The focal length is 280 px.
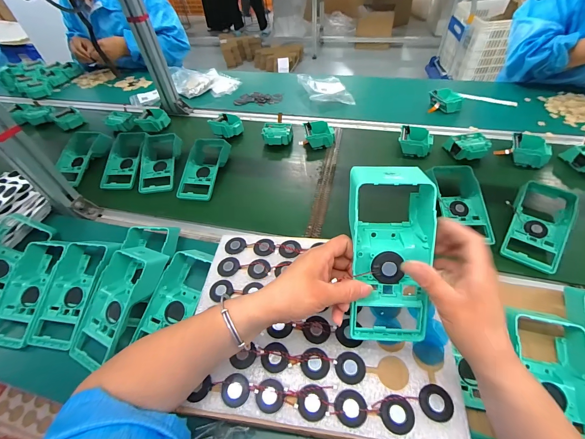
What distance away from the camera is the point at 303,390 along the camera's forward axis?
32.5cm

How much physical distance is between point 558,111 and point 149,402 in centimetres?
114.2

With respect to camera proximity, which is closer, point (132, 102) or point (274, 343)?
point (274, 343)

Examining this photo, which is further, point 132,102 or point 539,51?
point 132,102

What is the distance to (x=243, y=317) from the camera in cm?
27.8

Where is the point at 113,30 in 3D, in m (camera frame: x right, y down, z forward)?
(-0.733, -0.774, 1.142)

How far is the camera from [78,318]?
0.461 metres

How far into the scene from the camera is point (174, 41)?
4.003 ft

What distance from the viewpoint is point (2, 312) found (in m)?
0.481

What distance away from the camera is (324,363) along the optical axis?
1.116ft

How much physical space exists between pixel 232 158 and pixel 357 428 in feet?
2.064

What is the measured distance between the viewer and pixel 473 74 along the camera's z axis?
2205 millimetres

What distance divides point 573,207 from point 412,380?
48.7 centimetres

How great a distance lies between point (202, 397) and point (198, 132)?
3.094ft

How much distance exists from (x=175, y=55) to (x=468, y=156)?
4.092ft

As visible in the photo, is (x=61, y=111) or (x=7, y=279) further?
(x=61, y=111)

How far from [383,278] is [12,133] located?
671mm

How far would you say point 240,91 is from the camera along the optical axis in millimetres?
1031

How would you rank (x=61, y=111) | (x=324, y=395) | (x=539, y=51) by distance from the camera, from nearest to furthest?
(x=324, y=395), (x=539, y=51), (x=61, y=111)

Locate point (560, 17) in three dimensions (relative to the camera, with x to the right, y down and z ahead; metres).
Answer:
(0.759, -0.572, 0.819)

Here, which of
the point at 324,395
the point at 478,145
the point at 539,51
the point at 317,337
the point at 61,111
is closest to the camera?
the point at 324,395

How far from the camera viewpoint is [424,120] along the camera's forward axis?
0.914 meters

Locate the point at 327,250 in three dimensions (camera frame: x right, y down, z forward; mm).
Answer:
(36, 32, 296)
